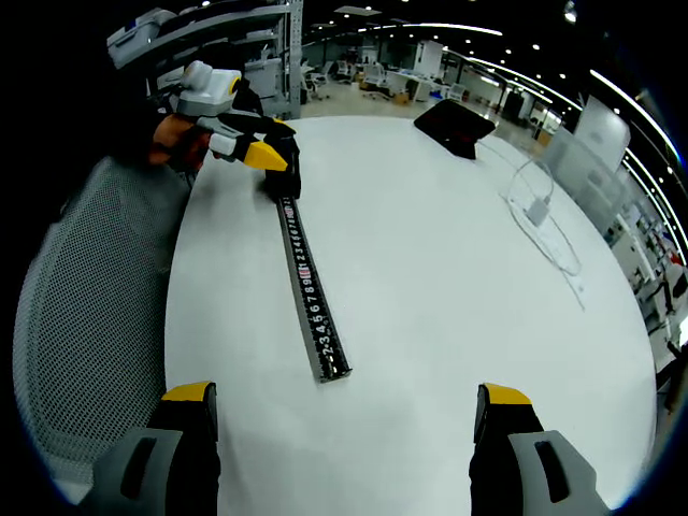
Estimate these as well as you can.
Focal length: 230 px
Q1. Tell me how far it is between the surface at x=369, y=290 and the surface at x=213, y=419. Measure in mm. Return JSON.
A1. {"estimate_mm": 171}

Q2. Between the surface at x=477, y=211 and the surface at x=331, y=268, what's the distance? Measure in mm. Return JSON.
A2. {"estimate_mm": 246}

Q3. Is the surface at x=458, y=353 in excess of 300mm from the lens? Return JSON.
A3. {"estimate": false}

